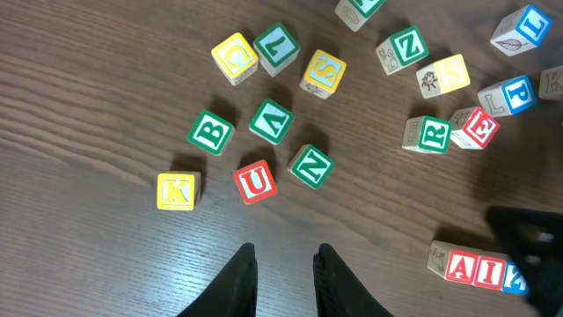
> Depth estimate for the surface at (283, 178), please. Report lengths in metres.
0.278 metres or so.
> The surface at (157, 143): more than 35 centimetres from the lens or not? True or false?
False
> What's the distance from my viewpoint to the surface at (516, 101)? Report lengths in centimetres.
Looks like 26.9 centimetres.
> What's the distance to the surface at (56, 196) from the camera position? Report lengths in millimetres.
Maybe 257 millimetres.
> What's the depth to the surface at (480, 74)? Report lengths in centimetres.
It's roughly 29.7 centimetres from the lens.
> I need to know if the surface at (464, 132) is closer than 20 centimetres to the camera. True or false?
False
